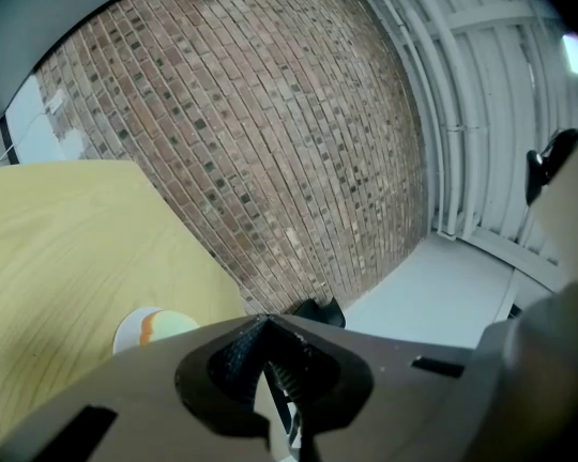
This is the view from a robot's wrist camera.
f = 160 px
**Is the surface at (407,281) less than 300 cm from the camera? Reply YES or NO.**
YES

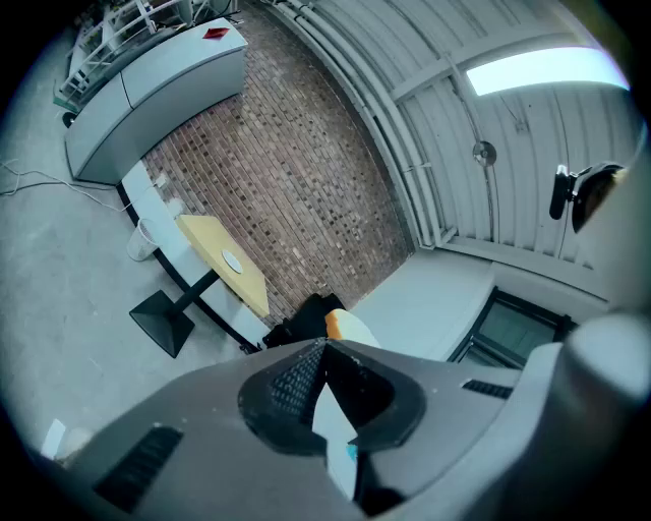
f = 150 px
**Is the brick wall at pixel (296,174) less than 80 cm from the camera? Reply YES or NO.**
NO

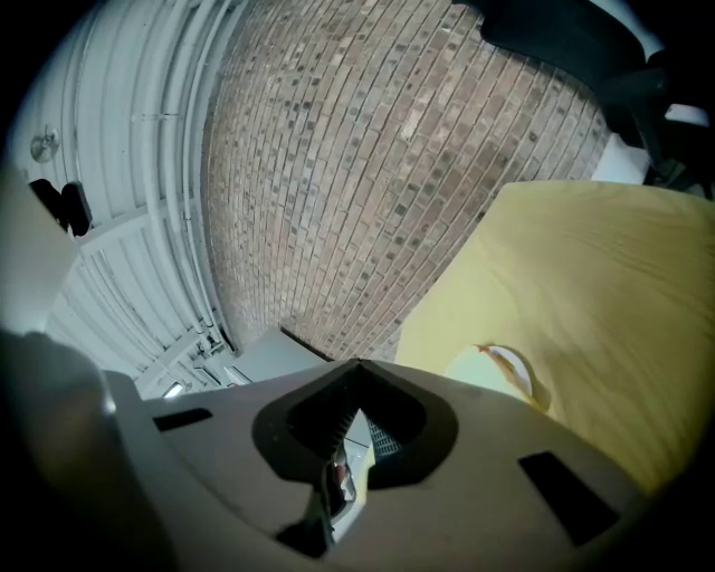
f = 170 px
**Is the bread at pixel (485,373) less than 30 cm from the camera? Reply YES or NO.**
YES

